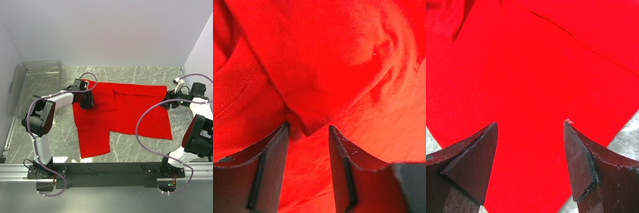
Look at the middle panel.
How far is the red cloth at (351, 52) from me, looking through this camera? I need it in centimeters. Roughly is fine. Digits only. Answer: 14
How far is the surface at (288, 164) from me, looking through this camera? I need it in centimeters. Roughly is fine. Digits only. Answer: 17
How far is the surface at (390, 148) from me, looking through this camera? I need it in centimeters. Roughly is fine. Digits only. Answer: 25
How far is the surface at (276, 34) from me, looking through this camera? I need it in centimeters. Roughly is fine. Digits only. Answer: 11
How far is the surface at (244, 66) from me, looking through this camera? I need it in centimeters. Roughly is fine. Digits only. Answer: 11
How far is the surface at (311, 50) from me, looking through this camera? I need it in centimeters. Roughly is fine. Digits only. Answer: 13
